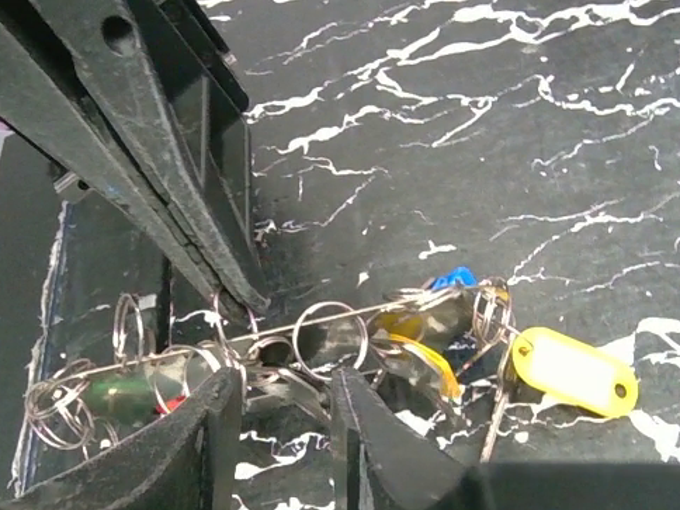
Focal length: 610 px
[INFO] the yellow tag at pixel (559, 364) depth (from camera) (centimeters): 21.1
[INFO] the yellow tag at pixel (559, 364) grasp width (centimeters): 2.2
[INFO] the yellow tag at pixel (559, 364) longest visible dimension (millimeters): 47
